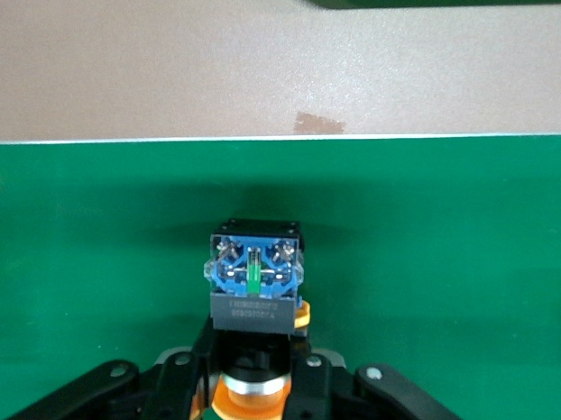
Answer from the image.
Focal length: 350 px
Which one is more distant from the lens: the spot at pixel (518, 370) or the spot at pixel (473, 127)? spot at pixel (473, 127)
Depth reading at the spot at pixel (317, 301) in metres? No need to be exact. 0.15
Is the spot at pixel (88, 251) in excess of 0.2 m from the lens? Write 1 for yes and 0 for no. 0
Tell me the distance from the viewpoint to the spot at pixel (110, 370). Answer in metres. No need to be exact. 0.11
